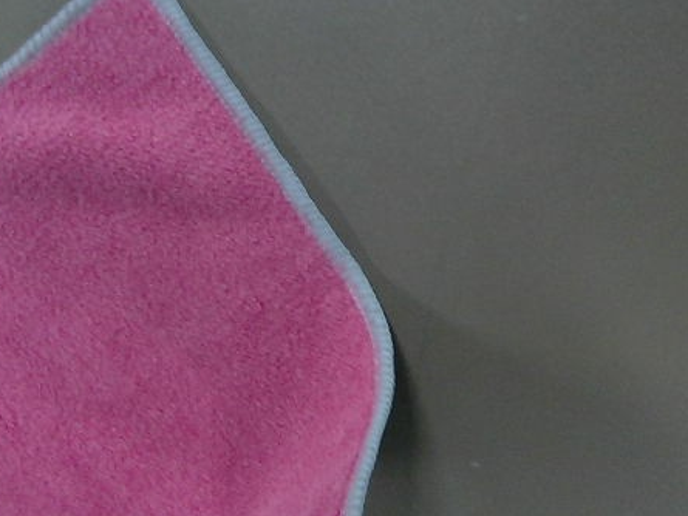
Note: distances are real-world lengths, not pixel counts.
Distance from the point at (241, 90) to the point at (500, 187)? Around 8.8 centimetres.
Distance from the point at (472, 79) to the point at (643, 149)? Around 5.3 centimetres.
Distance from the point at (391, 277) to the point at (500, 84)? Around 6.8 centimetres.
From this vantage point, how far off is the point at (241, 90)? Around 23.1 centimetres.
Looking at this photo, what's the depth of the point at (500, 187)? Around 21.9 centimetres.
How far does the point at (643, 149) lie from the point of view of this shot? Around 20.9 centimetres.
